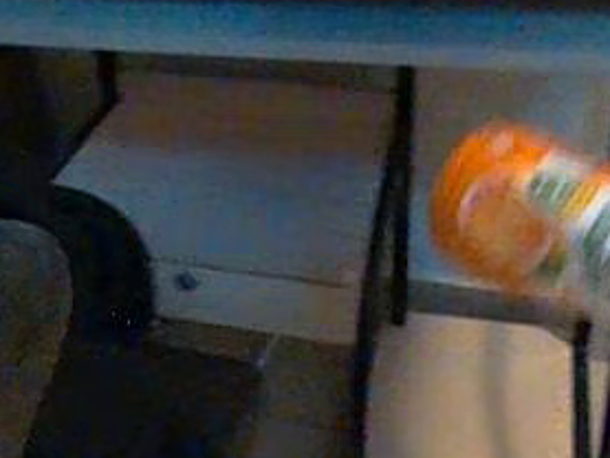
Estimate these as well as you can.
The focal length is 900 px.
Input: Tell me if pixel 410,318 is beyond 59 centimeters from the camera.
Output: Yes.
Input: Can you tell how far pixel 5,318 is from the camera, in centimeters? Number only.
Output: 8.4
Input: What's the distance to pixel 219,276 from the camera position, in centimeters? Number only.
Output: 78.7
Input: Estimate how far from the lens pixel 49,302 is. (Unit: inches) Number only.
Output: 3.8
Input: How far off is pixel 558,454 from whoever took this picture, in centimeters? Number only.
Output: 96.9
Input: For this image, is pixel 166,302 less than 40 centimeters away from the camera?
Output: No.
